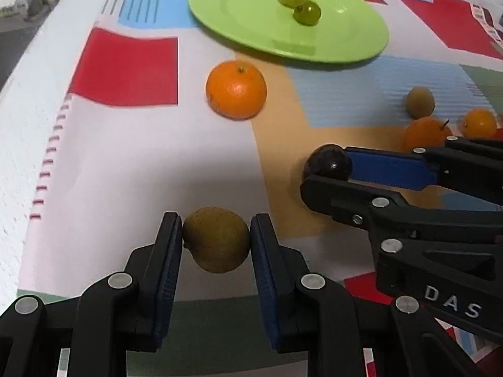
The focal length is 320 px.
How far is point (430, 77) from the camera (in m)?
0.272
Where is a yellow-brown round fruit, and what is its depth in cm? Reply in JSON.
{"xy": [216, 239], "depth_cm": 10.8}
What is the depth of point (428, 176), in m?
0.130
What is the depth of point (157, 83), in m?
0.237
